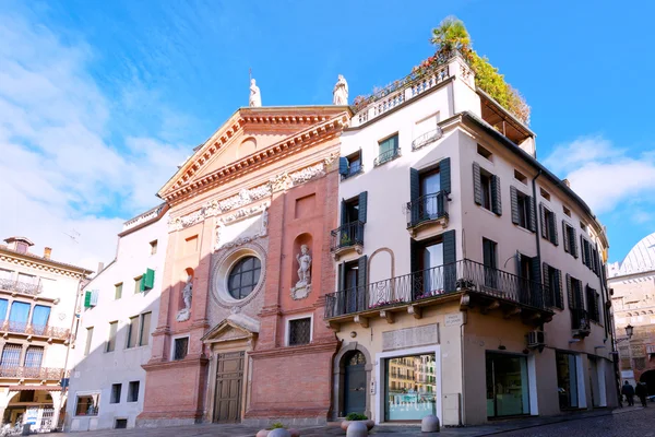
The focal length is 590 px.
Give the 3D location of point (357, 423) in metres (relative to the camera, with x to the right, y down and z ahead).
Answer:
(0.71, 4.83, 13.97)

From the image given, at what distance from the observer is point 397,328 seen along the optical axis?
18.6 metres

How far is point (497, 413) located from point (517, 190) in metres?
7.85

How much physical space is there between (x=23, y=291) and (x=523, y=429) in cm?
3847

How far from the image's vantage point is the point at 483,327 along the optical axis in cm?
1738

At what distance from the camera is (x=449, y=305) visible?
1719 centimetres

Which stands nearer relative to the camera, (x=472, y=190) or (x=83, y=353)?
(x=472, y=190)

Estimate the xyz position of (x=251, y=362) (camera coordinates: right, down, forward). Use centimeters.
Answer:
(-298, 564, 2328)

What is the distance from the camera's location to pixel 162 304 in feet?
94.2

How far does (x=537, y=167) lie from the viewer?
2203 centimetres

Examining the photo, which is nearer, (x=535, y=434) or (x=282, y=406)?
(x=535, y=434)

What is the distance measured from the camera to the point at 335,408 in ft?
65.3

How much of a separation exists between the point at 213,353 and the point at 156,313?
5.35 meters

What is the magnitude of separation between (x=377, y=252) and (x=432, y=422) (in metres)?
6.70

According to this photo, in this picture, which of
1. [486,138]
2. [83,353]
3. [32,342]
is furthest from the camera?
[32,342]

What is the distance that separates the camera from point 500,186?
20.0m

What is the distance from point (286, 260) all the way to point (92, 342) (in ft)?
49.5

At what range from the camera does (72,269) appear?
4588cm

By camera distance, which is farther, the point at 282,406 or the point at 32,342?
the point at 32,342

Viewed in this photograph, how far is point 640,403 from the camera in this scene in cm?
3084

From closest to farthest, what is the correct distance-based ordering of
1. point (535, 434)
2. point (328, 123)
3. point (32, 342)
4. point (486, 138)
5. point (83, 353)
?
point (535, 434)
point (486, 138)
point (328, 123)
point (83, 353)
point (32, 342)

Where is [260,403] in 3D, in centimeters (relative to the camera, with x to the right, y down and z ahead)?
(-251, 691, 2211)

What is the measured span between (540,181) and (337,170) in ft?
25.7
